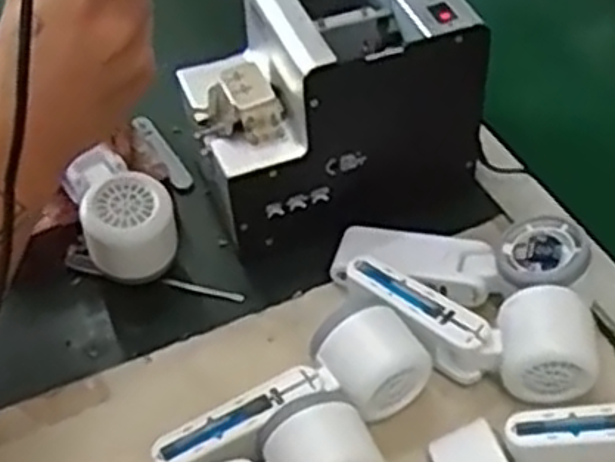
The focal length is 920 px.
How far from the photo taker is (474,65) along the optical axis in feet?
1.952

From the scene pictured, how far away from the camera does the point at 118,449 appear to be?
21.50 inches

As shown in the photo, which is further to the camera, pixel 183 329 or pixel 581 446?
pixel 183 329

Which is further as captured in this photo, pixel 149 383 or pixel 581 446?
pixel 149 383

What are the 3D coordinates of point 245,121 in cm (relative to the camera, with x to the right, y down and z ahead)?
(-4.0, -7.1, 61.6)

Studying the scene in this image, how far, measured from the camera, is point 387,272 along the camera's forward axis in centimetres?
58.9

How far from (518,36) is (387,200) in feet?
3.753

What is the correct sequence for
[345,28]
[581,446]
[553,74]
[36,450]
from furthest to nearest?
1. [553,74]
2. [345,28]
3. [36,450]
4. [581,446]

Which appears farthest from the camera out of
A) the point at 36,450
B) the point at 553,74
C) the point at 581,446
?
the point at 553,74

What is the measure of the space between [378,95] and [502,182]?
0.151 m

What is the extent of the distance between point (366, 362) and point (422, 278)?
0.313ft

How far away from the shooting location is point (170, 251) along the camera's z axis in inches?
24.27

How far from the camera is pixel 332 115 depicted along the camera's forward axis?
590 mm

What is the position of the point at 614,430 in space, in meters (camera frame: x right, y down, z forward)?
(0.168, 0.109, 0.492)

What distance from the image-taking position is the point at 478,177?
0.684 meters

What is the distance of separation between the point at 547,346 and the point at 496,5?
1.265m

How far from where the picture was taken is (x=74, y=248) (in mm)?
652

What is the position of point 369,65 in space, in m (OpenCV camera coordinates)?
(0.038, -0.100, 0.572)

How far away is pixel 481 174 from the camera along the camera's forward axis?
0.683 meters

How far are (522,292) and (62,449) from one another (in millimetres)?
290

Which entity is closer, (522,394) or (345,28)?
(522,394)

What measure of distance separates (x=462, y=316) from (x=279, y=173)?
153 millimetres

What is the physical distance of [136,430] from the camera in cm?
55.5
